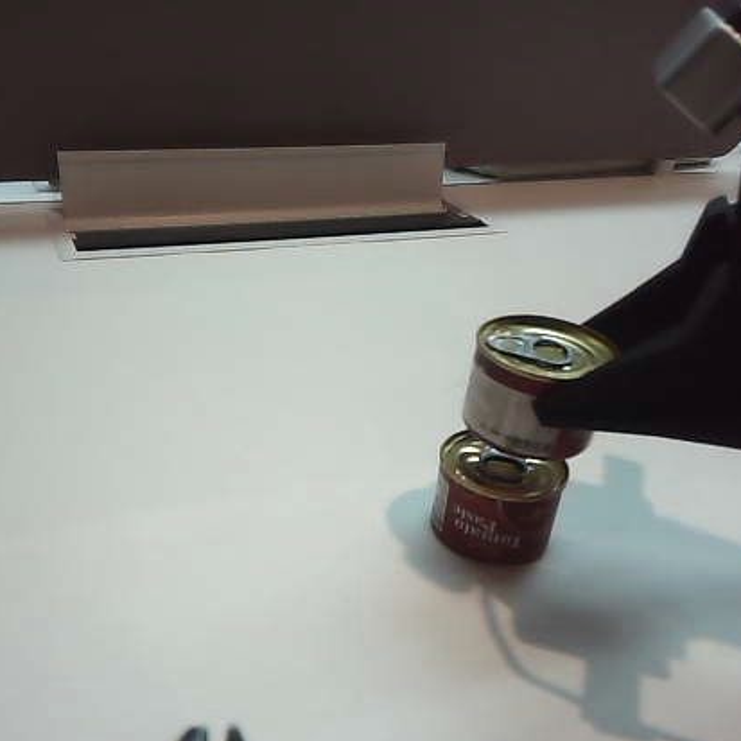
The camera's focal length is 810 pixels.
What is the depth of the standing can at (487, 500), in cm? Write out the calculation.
Actual span ≈ 5.0 cm
Opposite edges: (436, 485), (553, 521)
Span in the image = √((553 - 436)² + (521 - 485)²) = 122 px
Depth = focal length × actual span / span in the image = 810 × 5.0 / 122 = 33.2 cm
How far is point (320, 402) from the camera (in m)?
0.461
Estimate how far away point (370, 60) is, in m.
0.753
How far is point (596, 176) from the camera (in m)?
0.931
